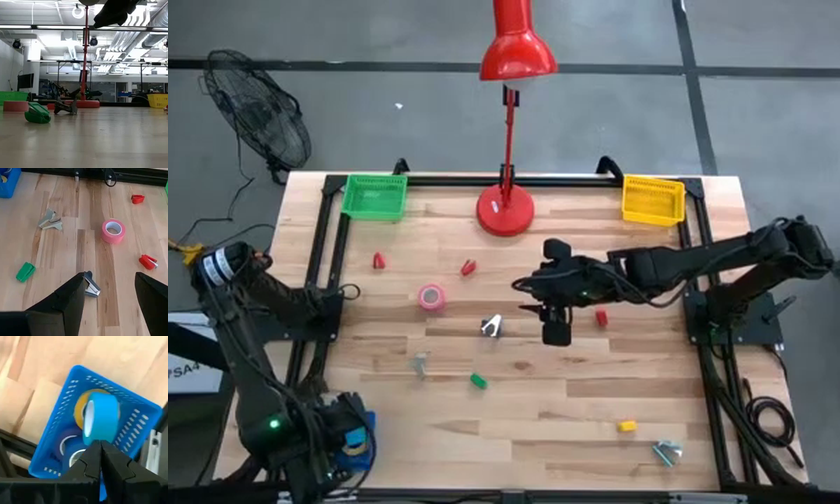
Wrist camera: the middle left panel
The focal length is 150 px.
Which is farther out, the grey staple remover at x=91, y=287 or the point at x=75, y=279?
the grey staple remover at x=91, y=287
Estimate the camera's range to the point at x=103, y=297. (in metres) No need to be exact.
0.31 meters
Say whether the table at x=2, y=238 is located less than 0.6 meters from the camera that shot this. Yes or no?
yes
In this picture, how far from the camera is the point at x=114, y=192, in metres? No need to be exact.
0.49 meters
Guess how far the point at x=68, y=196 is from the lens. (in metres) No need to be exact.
0.46 meters
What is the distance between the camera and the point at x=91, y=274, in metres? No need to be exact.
0.30 meters
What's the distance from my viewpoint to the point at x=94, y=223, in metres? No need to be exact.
0.41 meters
